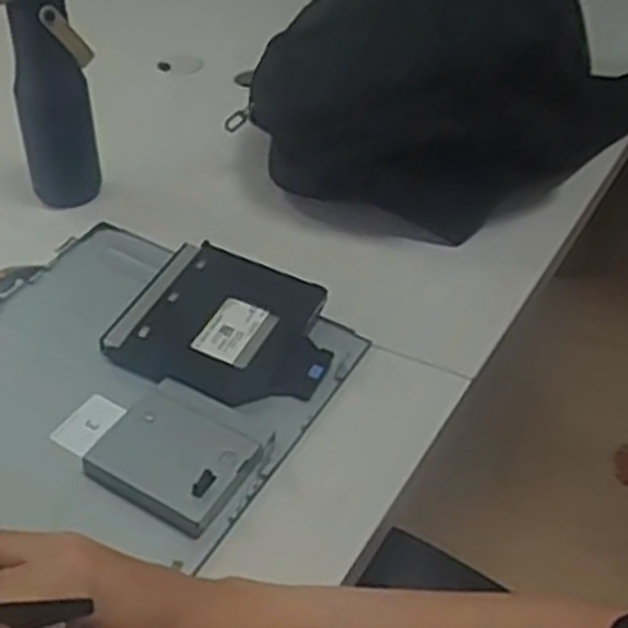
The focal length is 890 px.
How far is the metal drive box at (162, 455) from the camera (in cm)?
58.8
